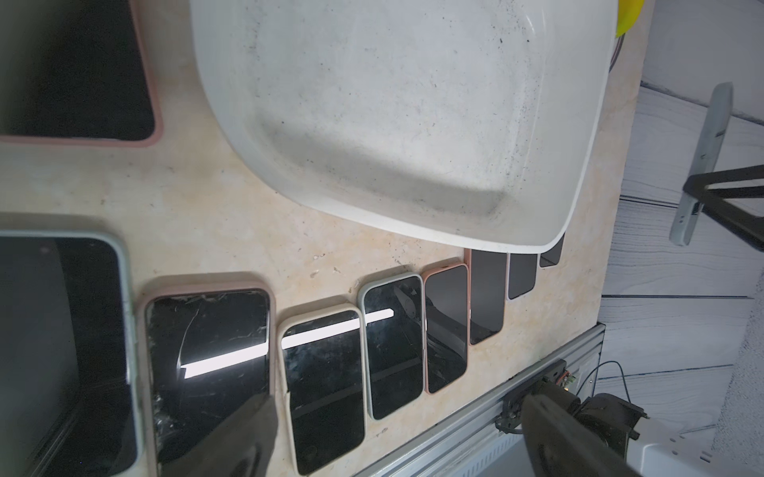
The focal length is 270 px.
Depth to the phone at [447, 282], please. Give it in centimeters. -> about 31 cm
What size is the phone at [447, 282] along its longest edge in centimeters? -> about 15 cm
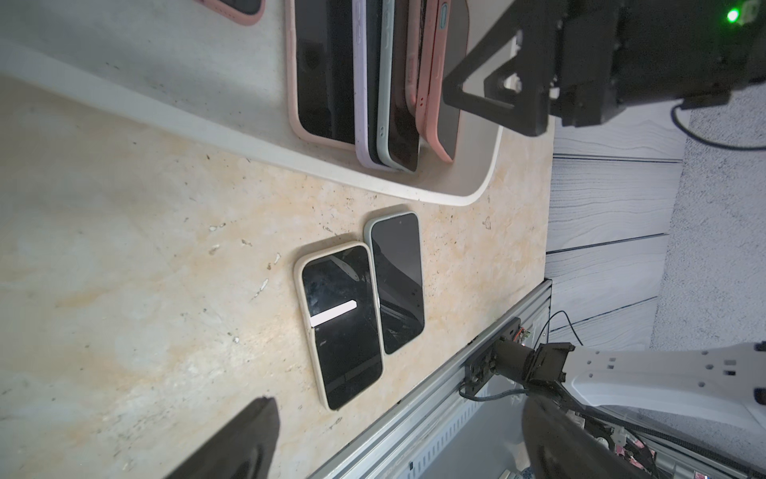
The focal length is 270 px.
Depth to the pink-cased phone at [253, 18], please. Give it in centimeters. -> about 17 cm
What size is the white-edged phone at [336, 288] along its longest edge in centimeters? -> about 15 cm
